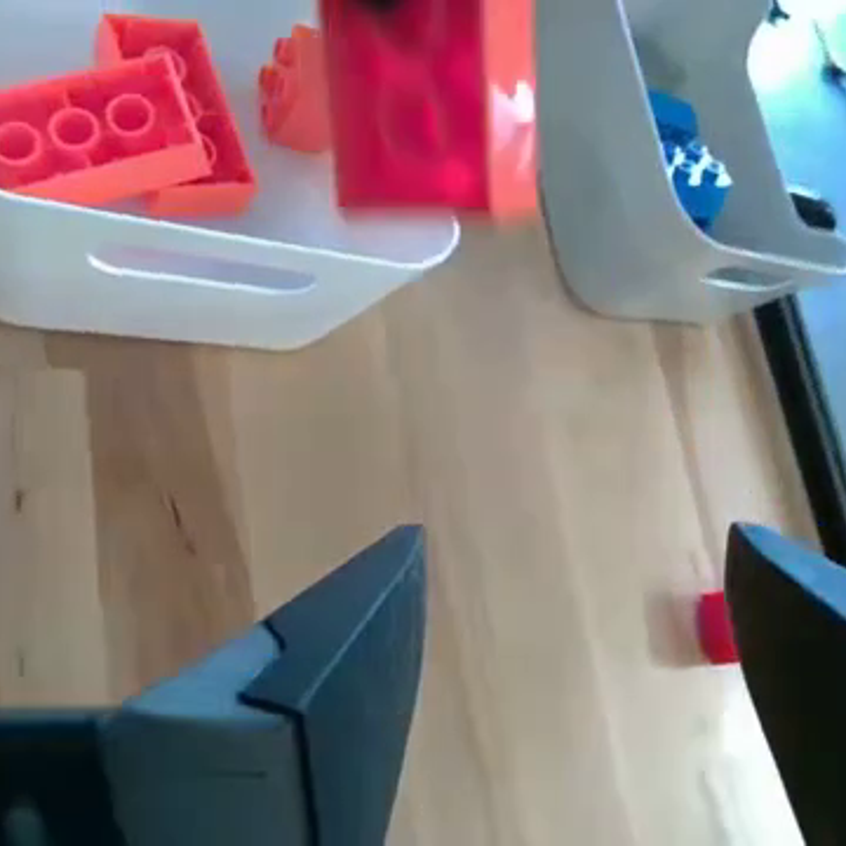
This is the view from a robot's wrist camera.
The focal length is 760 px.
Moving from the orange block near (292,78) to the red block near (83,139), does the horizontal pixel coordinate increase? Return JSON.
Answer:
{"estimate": "no"}
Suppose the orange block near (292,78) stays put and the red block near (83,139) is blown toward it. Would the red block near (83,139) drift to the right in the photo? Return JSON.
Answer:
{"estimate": "yes"}
